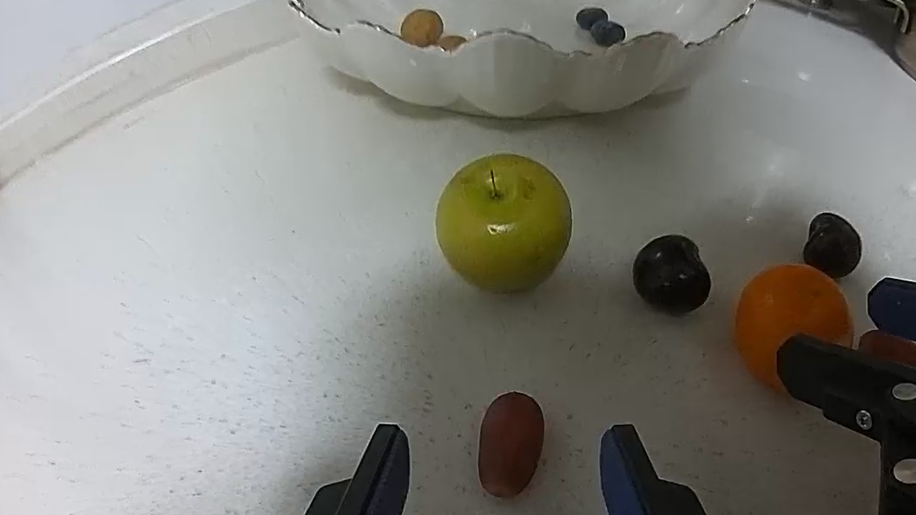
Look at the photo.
> If this photo were flipped upside down, would the green apple appear above the red grape located at 510,455?
(a) no
(b) yes
a
> Calling sorted(objects, key=lambda o: o.y) on pixel coordinates with y pointing down, which is first, the green apple or the red grape located at 510,455?
(a) the red grape
(b) the green apple
b
